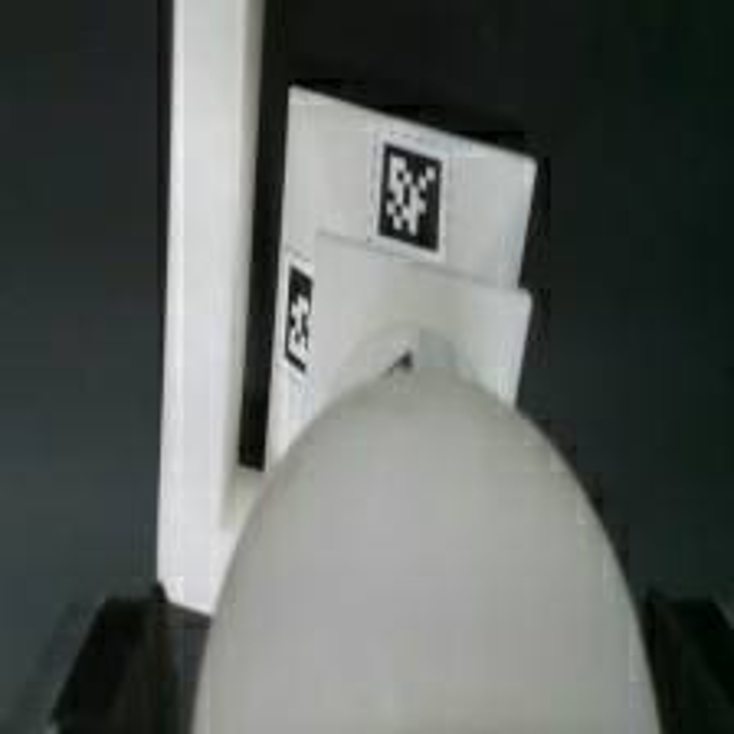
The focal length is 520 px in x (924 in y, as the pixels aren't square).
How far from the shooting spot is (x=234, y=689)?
64mm

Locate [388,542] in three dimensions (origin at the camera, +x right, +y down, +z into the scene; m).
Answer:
(0.002, 0.013, 0.064)

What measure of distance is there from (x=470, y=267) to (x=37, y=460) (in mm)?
169

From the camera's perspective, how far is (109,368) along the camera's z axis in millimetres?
195

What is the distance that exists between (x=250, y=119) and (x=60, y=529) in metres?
0.12

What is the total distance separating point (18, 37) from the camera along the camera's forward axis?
173mm

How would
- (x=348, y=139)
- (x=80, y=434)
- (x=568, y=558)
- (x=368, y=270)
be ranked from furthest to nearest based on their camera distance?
(x=80, y=434)
(x=348, y=139)
(x=368, y=270)
(x=568, y=558)

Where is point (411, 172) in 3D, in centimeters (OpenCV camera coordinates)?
(1.3, -3.5, 17.2)

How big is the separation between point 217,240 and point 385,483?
0.11 m

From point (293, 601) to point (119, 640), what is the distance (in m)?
0.03

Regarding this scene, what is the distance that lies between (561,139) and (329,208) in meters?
0.09

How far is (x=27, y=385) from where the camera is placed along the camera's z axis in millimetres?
195

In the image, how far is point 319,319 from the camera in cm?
12.9

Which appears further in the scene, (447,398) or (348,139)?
(348,139)

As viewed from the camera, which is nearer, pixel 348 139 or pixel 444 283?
pixel 444 283

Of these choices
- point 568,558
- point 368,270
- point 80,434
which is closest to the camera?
point 568,558

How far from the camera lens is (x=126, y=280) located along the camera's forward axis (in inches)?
7.46

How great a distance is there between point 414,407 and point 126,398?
15.9cm

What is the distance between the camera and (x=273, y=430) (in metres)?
0.19

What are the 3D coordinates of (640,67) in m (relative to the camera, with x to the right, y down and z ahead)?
(0.094, -0.058, 0.182)

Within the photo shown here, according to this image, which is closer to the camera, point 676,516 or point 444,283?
point 444,283

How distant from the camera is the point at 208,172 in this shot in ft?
0.51

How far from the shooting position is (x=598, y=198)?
19.0 cm
